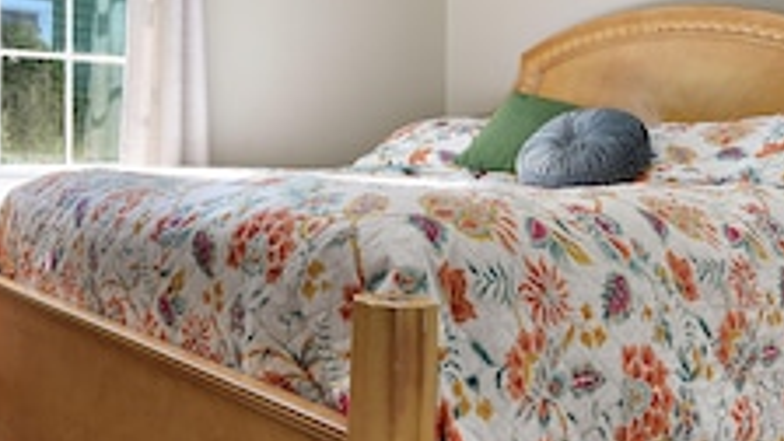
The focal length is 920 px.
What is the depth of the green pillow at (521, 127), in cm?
294.3
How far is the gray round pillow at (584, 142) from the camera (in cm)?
245.4
